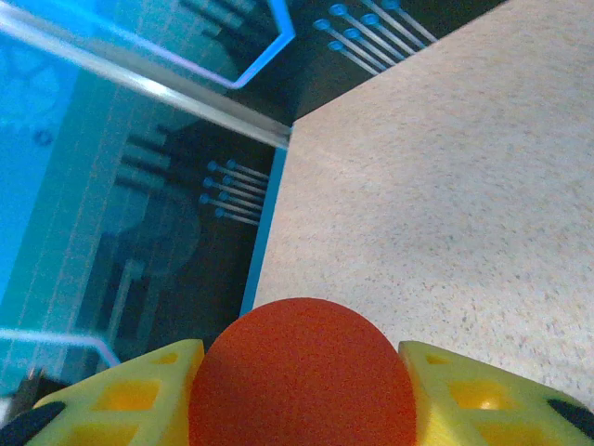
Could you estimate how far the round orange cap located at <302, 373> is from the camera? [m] 0.080 m
